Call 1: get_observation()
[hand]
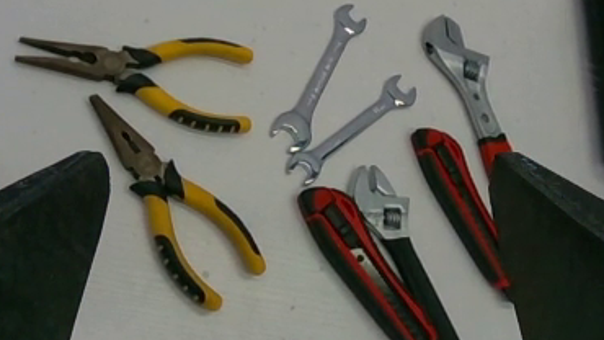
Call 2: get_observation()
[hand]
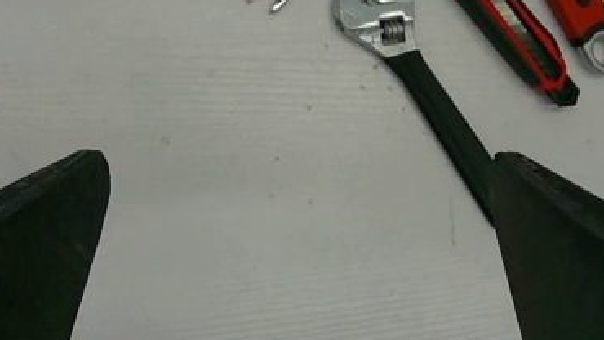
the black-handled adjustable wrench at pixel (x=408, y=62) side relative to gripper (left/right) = Right
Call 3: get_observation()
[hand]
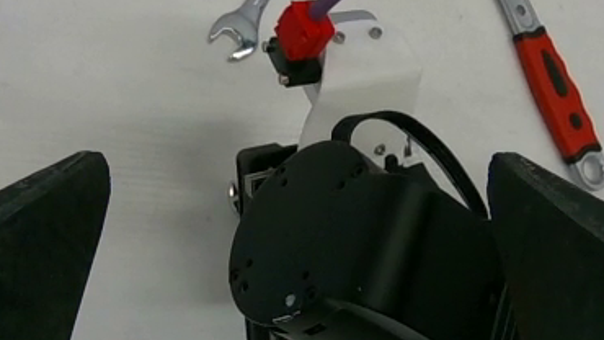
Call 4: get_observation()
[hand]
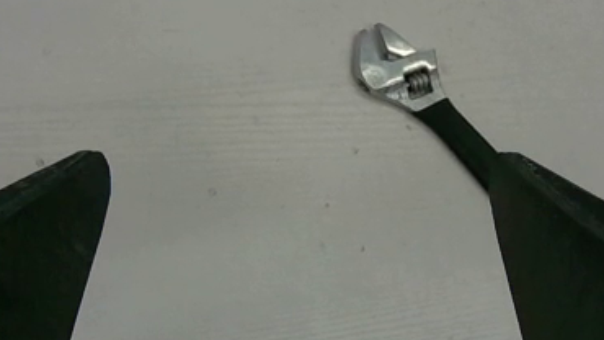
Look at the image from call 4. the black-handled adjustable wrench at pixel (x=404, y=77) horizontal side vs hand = Right
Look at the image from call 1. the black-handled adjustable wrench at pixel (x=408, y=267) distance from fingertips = 0.354 metres
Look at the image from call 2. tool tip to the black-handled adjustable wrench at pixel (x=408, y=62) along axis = 0.184 metres
